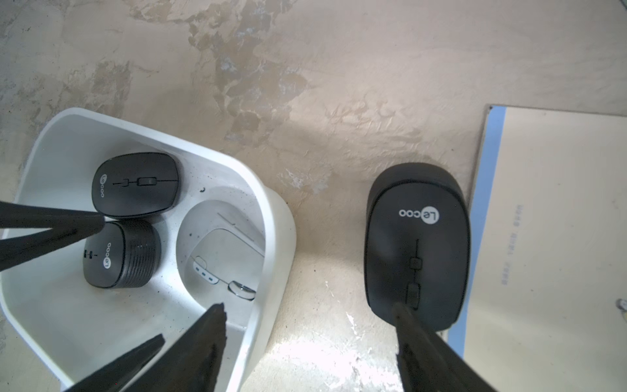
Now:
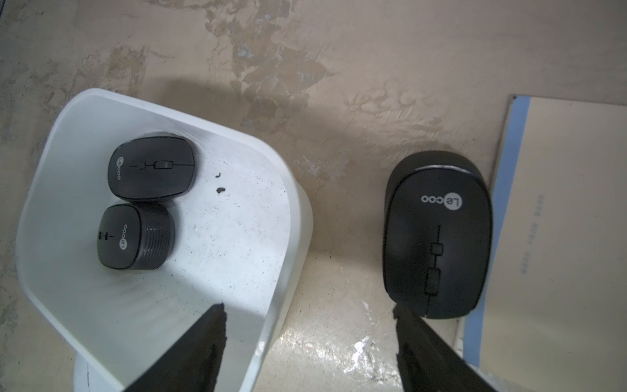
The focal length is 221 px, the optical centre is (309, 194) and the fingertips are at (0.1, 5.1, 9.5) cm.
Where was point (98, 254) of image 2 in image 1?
[83, 273]
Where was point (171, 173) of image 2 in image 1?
[155, 189]
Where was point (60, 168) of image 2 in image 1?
[43, 187]
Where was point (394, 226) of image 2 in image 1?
[374, 241]
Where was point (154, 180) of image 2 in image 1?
[137, 197]
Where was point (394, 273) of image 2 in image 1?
[376, 287]
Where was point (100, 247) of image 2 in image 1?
[85, 266]
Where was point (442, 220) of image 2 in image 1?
[420, 234]
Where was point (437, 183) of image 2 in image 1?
[414, 197]
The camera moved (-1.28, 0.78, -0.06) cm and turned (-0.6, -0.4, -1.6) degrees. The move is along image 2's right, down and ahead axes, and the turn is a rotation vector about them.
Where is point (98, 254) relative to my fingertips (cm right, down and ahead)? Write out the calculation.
Same point in image 1: (83, 273)
Lens distortion: small
Corrected for the turn = (83, 273) rotated by (0.6, 0.4, 1.6) degrees = (85, 264)
Parallax in x = 85 - 98 = -13 px
Pixels from centre = 85 - 309 = -224 px
Depth = (focal length × move right - pixels from centre × move ahead) / parallax = (221 × (-1.28) - (-224) × (-0.06)) / (-13) = (-282.88 - 13.44) / (-13) = -296.32 / (-13) = 22.8 cm
Right of the camera ≈ -22.0 cm
Down from the camera ≈ 5.8 cm
From the fingertips = (right, down, depth) - fingertips = (-22.0, 5.8, 22.8) - (0.1, 5.1, 9.5) = (-22.1, 0.7, 13.3) cm
Between the fingers? no
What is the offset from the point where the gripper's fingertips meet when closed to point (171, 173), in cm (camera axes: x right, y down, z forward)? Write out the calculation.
Same point in image 1: (155, 189)
Lens distortion: small
Corrected for the turn = (155, 189) rotated by (0.6, 0.4, 1.6) degrees = (157, 182)
Parallax in x = 157 - 171 = -14 px
Pixels from centre = 157 - 309 = -152 px
Depth = (focal length × move right - pixels from centre × move ahead) / parallax = (221 × (-1.28) - (-152) × (-0.06)) / (-14) = (-282.88 - 9.12) / (-14) = -292 / (-14) = 20.9 cm
Right of the camera = (x - centre x) × depth / focal length = (171 - 309) × 20.9 / 221 = -13.1 cm
Down from the camera = (y - centre y) × depth / focal length = (173 - 194) × 20.9 / 221 = -2.0 cm
From the fingertips = (right, down, depth) - fingertips = (-13.1, -2.0, 20.9) - (0.1, 5.1, 9.5) = (-13.2, -7.1, 11.4) cm
Between the fingers? no
